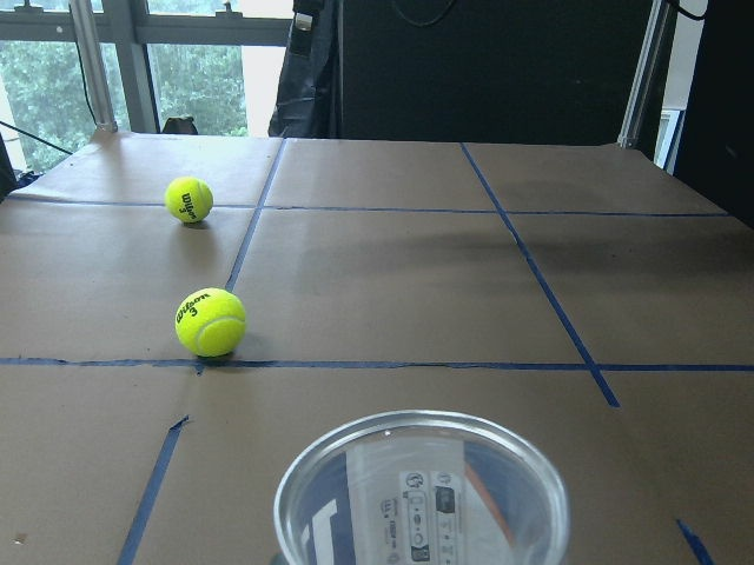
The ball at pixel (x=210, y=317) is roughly 0.065 metres across.
